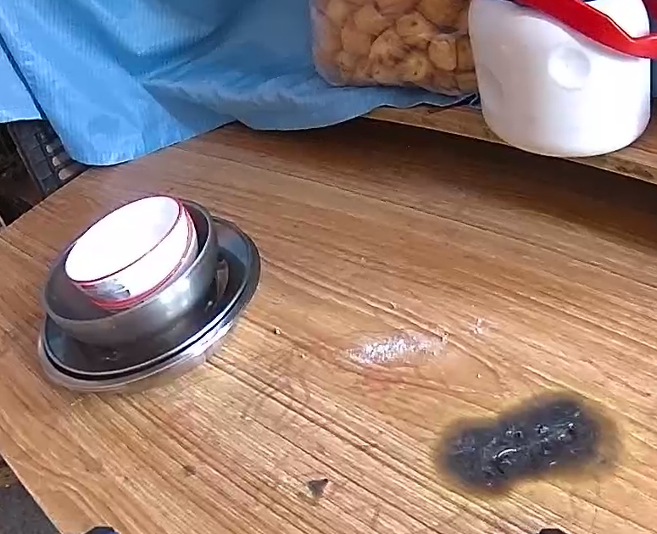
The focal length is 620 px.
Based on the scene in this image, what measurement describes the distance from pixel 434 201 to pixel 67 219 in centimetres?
37.7

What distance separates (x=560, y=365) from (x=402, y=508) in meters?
0.121

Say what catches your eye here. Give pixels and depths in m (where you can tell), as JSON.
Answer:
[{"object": "red band", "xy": [580, 18]}, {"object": "steel bowl", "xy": [149, 303], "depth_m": 0.363}, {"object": "wooden table", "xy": [403, 269], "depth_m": 0.425}]

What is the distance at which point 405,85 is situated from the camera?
0.480m

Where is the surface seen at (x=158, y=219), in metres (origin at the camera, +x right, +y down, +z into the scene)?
(-0.111, -0.034, 0.402)

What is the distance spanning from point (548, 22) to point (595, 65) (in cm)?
3.6

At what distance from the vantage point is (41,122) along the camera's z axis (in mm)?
684

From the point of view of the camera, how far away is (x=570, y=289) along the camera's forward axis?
1.228ft

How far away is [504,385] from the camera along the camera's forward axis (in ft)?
1.069

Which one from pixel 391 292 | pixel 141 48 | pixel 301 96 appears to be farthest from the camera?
pixel 141 48

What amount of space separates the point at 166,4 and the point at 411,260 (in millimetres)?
423

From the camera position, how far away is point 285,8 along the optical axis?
1.991 feet

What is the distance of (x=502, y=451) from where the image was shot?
0.292 metres

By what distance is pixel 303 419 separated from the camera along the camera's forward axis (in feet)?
1.111

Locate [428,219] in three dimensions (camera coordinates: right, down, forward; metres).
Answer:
(0.074, -0.036, 0.467)

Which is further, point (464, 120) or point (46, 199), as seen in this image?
point (46, 199)

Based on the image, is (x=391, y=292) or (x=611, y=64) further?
(x=391, y=292)

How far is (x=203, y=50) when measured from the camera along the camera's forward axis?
2.189ft
